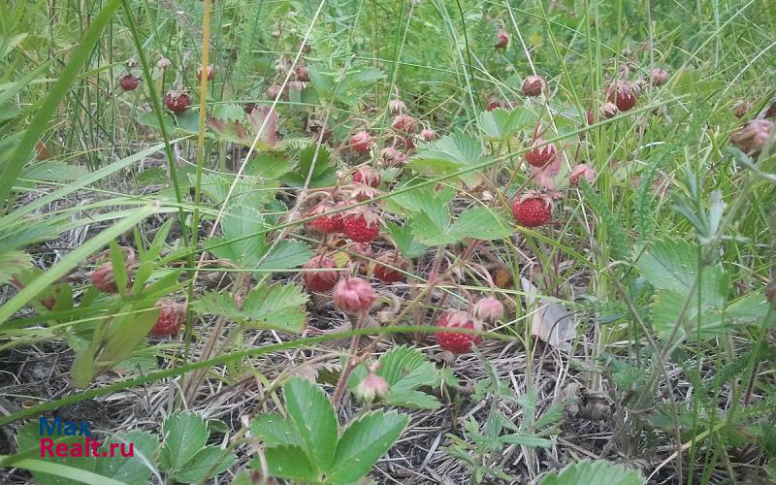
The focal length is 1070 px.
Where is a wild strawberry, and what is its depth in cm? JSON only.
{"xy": [454, 338], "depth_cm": 35.0}
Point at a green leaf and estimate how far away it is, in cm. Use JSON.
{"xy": [260, 307], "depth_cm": 35.5}
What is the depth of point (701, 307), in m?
0.336
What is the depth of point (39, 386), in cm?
38.7
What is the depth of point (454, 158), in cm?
43.8
